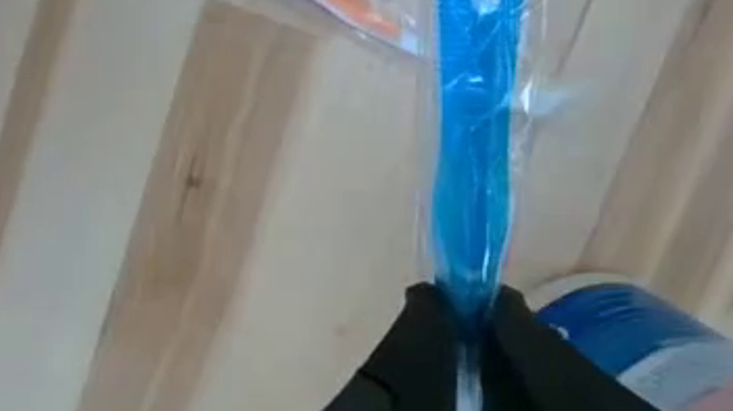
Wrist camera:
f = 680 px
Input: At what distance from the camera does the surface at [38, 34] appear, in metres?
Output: The surface at [38, 34] sits about 0.198 metres away.
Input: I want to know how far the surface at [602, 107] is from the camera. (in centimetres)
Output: I'd say 26.6 centimetres.
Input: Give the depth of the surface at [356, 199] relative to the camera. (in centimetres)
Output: The camera is 24.5 centimetres from the surface at [356, 199].
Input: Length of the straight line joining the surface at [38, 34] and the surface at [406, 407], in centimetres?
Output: Roughly 17.9 centimetres.
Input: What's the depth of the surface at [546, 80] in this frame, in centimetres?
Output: The surface at [546, 80] sits about 25.5 centimetres away.
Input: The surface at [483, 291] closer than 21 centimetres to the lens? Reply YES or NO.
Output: YES.
